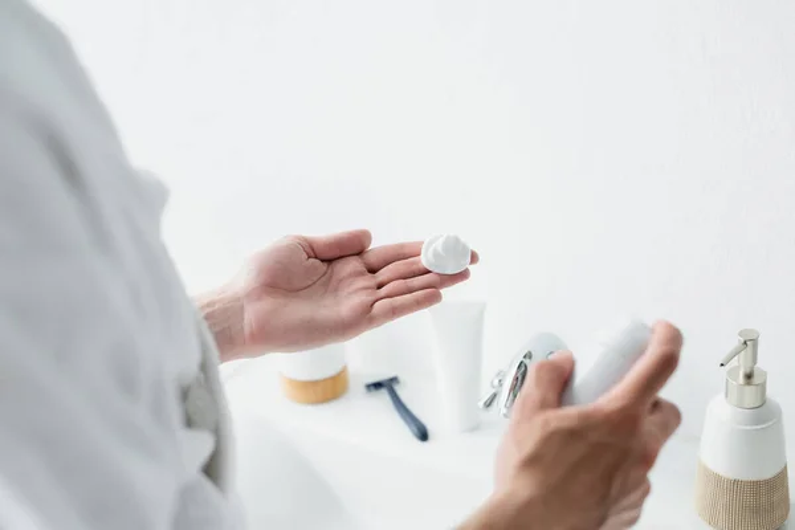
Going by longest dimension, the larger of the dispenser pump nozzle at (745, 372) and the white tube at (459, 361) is the white tube.
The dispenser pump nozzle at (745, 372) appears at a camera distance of 114 centimetres.
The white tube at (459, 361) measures 5 centimetres across.
